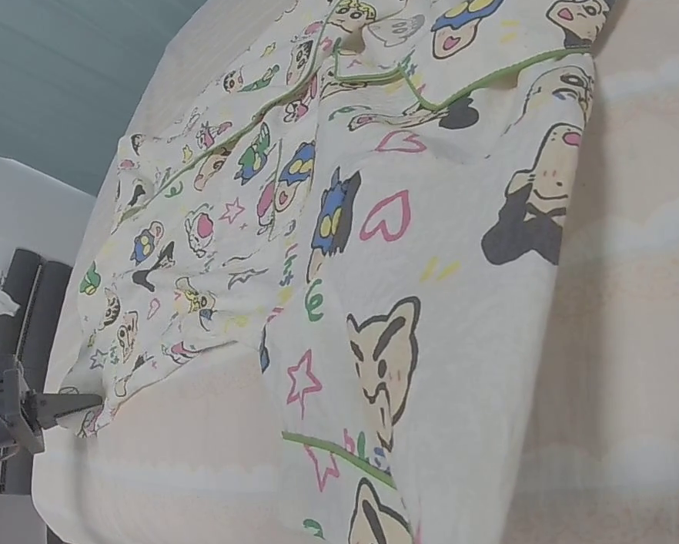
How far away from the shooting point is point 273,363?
17.0cm

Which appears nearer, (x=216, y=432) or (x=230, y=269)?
(x=216, y=432)

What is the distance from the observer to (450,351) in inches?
3.35

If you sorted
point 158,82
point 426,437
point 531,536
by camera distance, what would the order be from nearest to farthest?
point 426,437, point 531,536, point 158,82

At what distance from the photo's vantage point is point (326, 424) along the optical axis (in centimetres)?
13.1

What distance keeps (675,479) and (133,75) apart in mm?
2277

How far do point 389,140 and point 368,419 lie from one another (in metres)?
0.106

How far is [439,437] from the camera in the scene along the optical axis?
2.94 inches

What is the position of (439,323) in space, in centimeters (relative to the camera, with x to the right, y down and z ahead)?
(2.3, 1.2, 9.2)

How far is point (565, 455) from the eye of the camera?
103mm

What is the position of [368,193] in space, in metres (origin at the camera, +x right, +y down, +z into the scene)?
(0.010, -0.028, 0.145)

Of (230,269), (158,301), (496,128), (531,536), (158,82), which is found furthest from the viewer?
(158,82)

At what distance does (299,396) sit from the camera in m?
0.147

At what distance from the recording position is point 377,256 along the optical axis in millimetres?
127

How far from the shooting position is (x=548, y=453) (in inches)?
4.20

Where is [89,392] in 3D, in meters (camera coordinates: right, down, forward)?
(-0.278, 0.114, 0.400)

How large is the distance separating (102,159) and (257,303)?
2.443 m

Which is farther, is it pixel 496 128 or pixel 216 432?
pixel 216 432

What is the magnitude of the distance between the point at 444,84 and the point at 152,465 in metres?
0.310

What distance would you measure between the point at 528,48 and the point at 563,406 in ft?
0.513

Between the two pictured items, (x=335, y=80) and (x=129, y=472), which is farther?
(x=129, y=472)

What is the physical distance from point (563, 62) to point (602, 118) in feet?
0.101

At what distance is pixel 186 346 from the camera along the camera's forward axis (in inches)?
10.93
